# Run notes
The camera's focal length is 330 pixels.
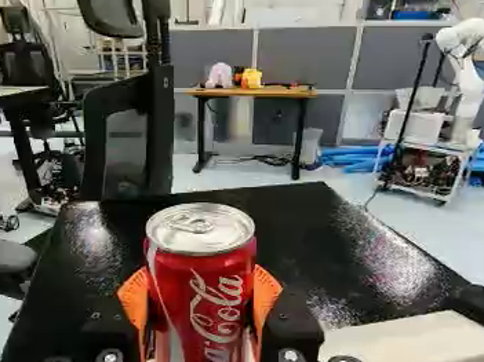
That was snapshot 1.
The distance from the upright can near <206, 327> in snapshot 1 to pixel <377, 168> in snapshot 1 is 2.91 meters.
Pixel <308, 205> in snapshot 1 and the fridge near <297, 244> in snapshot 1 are 0.12 meters apart.
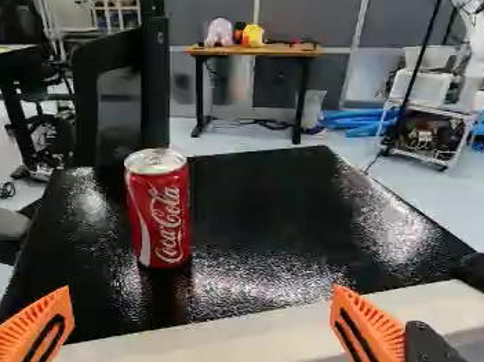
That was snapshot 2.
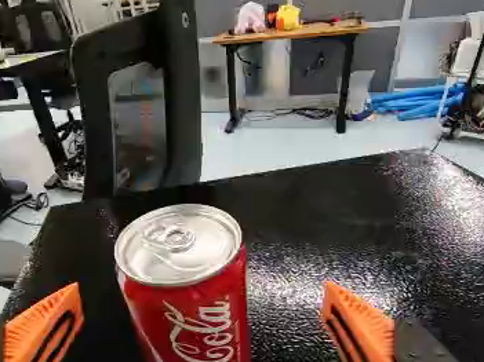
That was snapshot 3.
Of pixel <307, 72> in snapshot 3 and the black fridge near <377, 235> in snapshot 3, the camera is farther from pixel <307, 72> in snapshot 3.
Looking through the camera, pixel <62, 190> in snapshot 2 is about 0.45 meters away.
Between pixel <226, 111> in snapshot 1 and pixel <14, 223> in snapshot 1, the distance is 2.16 meters.
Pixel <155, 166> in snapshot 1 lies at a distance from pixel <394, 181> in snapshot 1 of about 2.34 meters.
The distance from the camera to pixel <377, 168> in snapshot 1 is 2.85 meters.
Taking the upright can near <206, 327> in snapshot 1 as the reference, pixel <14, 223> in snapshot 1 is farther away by 1.79 meters.
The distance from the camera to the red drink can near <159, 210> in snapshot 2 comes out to 0.28 meters.
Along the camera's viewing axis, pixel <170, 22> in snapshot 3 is 0.52 meters out.
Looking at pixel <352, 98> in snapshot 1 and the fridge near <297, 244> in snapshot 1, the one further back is pixel <352, 98> in snapshot 1.
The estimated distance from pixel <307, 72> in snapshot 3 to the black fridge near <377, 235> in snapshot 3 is 2.94 meters.
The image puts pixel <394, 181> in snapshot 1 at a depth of 2.70 meters.
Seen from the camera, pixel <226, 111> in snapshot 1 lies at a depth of 3.39 meters.
